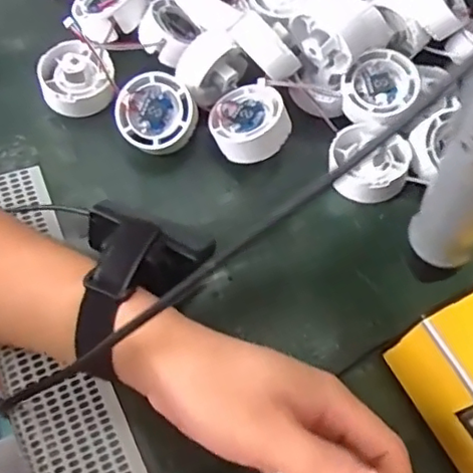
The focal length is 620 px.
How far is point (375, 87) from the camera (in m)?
0.44
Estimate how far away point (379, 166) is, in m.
0.42
